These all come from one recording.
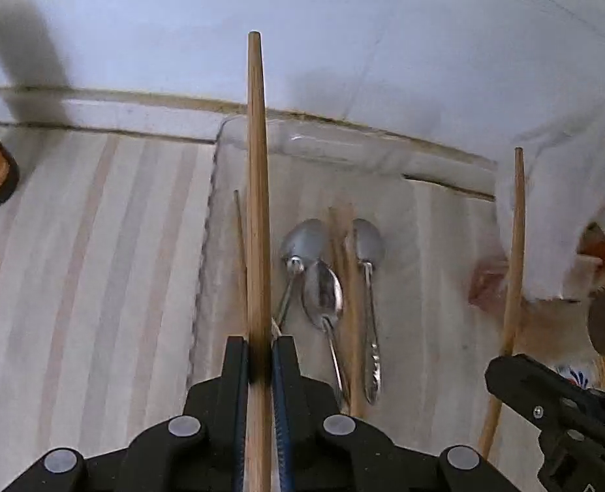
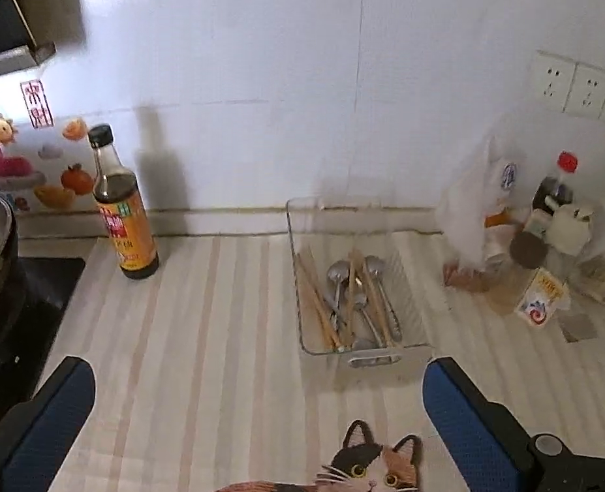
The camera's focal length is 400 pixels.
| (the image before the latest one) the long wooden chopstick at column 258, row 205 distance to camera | 126 millimetres |
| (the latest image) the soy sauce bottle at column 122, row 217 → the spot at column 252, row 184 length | 203 millimetres |
